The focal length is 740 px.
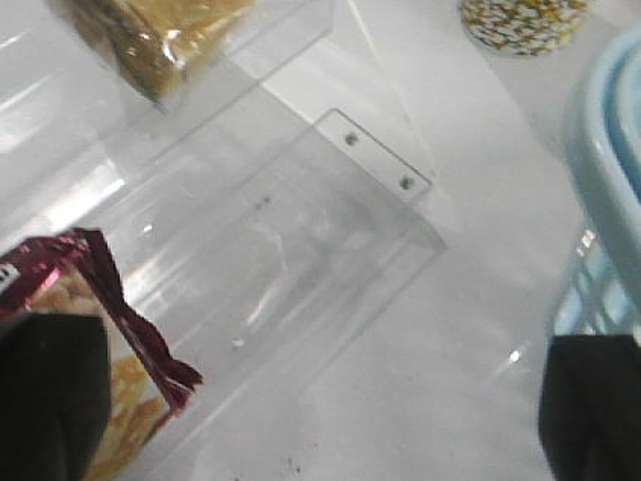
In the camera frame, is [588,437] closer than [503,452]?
Yes

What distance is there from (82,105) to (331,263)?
0.196 meters

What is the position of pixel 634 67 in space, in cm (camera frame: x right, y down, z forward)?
(11.0, -6.1, 25.8)

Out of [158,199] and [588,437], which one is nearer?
[588,437]

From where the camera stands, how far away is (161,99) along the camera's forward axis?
30.8 cm

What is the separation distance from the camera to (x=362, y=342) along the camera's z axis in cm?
40.7

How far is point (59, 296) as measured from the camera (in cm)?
28.4

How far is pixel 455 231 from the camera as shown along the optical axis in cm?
44.3

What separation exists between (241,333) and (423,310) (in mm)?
101

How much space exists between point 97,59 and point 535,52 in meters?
0.310

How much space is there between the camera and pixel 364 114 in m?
0.484

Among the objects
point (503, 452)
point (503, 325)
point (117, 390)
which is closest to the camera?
point (117, 390)

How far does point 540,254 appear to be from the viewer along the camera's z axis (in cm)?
43.7

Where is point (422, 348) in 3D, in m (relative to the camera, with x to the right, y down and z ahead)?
(0.055, 0.058, 0.407)

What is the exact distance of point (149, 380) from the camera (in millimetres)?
339

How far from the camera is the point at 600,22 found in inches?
20.79

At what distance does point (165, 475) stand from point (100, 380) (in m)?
0.284

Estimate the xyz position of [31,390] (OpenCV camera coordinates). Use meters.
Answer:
(-0.035, 0.018, 0.092)

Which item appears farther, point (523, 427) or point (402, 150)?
point (402, 150)

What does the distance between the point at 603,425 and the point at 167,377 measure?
28.6cm

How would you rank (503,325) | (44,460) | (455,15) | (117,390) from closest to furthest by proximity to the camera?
(44,460) < (117,390) < (503,325) < (455,15)

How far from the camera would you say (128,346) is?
32.1 cm

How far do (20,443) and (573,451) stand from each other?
0.068 meters
